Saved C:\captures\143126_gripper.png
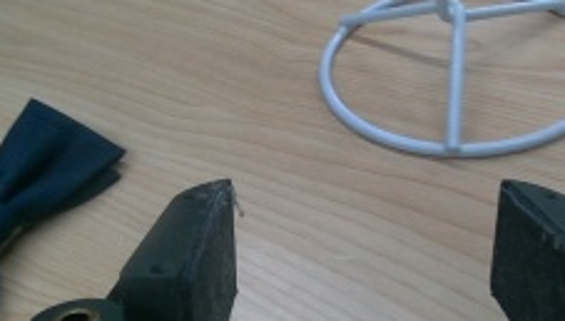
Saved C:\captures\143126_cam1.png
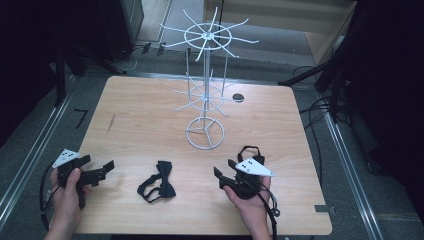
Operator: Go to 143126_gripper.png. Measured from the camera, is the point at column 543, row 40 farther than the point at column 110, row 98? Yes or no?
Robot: no
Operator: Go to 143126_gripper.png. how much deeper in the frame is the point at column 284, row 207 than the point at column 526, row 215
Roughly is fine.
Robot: approx. 5in
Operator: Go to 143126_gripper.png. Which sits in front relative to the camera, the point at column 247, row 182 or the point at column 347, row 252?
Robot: the point at column 347, row 252
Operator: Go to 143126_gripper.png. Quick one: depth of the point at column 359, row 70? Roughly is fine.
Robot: approx. 11in
